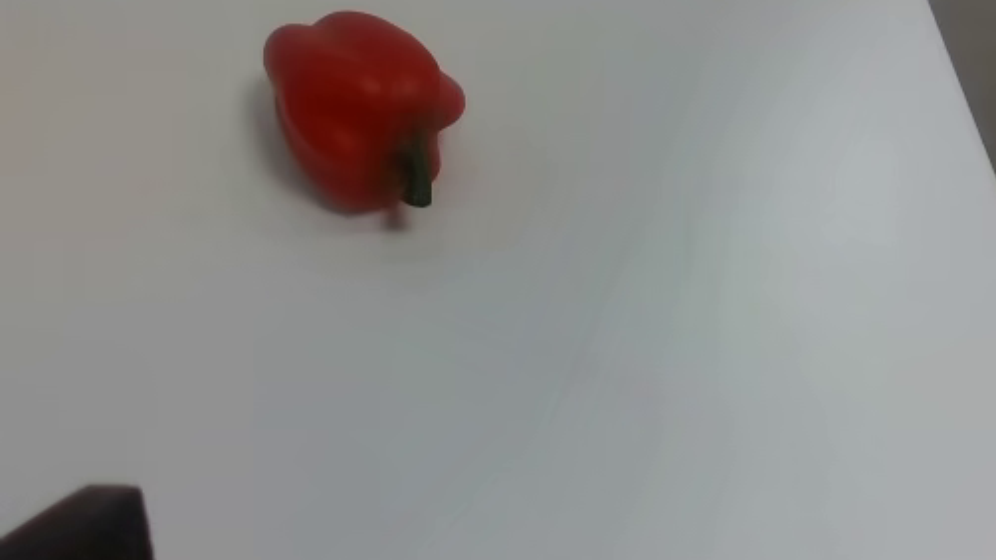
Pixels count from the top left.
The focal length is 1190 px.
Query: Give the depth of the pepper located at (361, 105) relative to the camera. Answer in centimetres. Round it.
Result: 40
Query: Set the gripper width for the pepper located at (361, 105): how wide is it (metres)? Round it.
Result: 0.06
